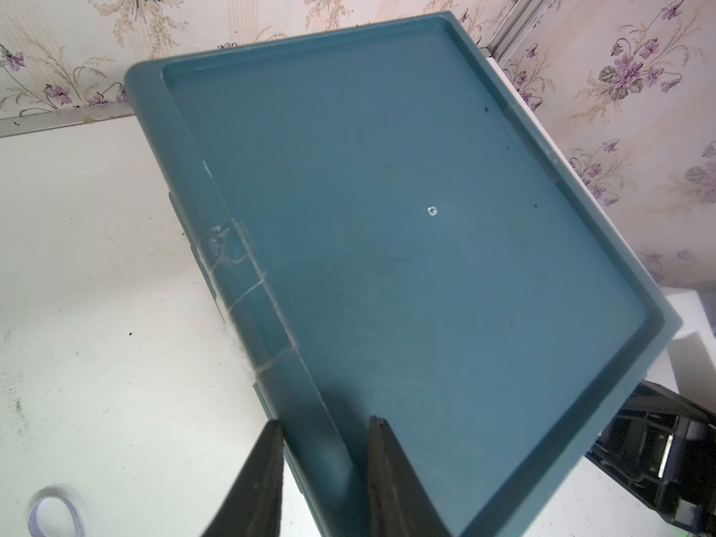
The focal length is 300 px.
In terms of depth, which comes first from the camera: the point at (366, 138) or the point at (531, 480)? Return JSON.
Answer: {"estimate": "point at (531, 480)"}
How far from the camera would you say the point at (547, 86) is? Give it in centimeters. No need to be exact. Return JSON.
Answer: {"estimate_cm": 66}
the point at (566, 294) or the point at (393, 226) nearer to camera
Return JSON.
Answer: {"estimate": "point at (393, 226)"}
